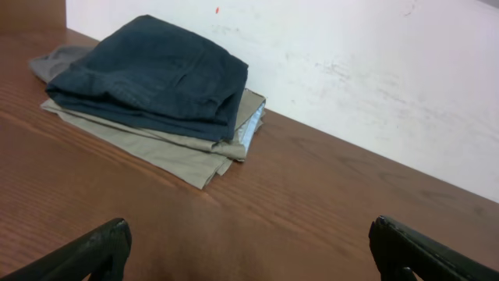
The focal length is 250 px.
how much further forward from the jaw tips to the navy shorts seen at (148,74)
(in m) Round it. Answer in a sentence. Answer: Depth-wise, along the approach, the navy shorts seen at (148,74) lies in front of the fingers by 0.34 metres.
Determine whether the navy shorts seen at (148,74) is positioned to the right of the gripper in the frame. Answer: No.
